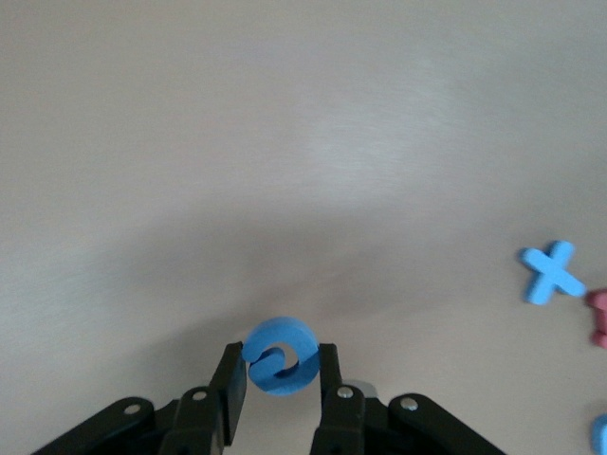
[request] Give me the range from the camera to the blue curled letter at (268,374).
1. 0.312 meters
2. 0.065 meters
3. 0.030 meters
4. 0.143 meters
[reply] 4
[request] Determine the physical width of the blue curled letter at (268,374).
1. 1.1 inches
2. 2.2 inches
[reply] 1
